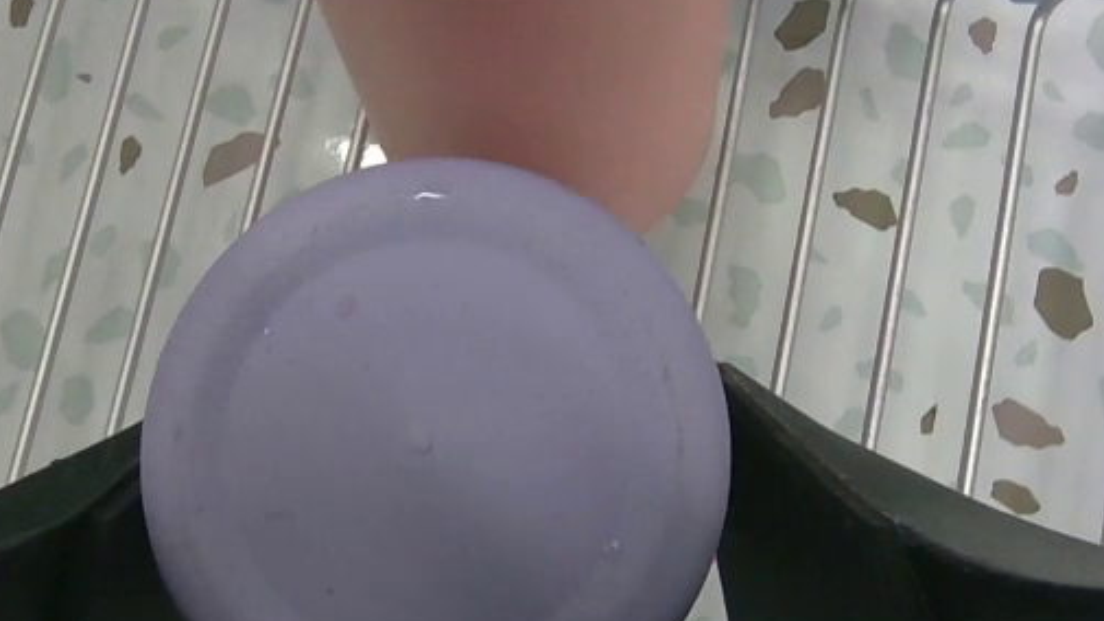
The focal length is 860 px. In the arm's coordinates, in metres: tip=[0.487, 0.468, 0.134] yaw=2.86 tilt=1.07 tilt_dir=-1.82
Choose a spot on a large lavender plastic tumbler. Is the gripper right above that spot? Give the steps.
Large lavender plastic tumbler: pixel (438, 418)
Where the gripper would land: (483, 383)
Offset right in the image ≈ -0.001 m
Offset up in the image ≈ -0.008 m
Image right, in the arm's axes = (cos(yaw), sin(yaw)) = (cos(2.86), sin(2.86)) = (-0.961, 0.278)
Image up, in the arm's axes = (-sin(yaw), cos(yaw)) = (-0.278, -0.961)
Move = offset right × image right + offset up × image up = -0.001 × (-0.961, 0.278) + (-0.008) × (-0.278, -0.961) = (0.003, 0.007) m
Target = tip + move = (0.487, 0.468) + (0.003, 0.007) = (0.490, 0.475) m
Length of the move = √(0.003² + 0.007²) = 0.008 m
Lined up (within 0.02 m)? 0.008 < 0.02, so yes
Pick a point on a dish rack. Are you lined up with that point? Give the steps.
Dish rack: pixel (68, 71)
Where the gripper would land: (483, 383)
Offset right in the image ≈ -0.147 m
Offset up in the image ≈ 0.111 m
Image right, in the arm's axes = (cos(yaw), sin(yaw)) = (cos(2.86), sin(2.86)) = (-0.961, 0.278)
Image up, in the arm's axes = (-sin(yaw), cos(yaw)) = (-0.278, -0.961)
Move = offset right × image right + offset up × image up = -0.147 × (-0.961, 0.278) + 0.111 × (-0.278, -0.961) = (0.110, -0.148) m
Target = tip + move = (0.487, 0.468) + (0.110, -0.148) = (0.597, 0.320) m
Length of the move = √(0.110² + (-0.148)²) = 0.184 m
Lined up (within 0.02 m)? 0.184 ≥ 0.02, so no
